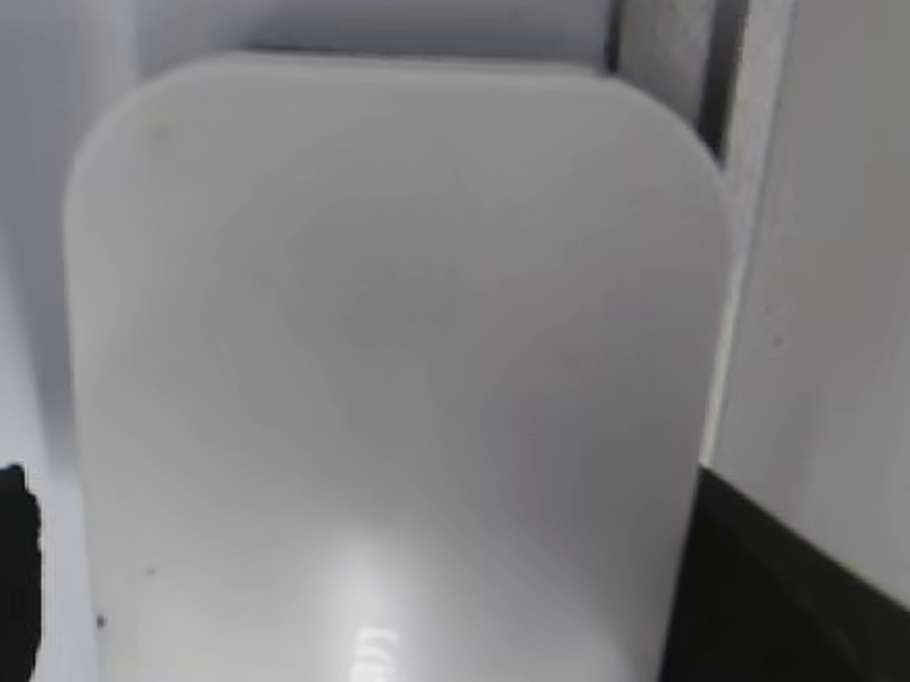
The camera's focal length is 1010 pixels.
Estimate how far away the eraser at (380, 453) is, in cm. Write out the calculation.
Physical span ~ 6.1 cm
Edge pixels: (79, 453), (698, 453)
Span in the image = 698 - 79 = 619 px
Depth = focal length * physical span / span in the image = 1010 * 6.1 / 619 = 10.0 cm
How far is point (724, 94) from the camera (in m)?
0.12
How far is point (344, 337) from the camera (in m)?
0.10
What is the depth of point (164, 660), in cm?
11.2
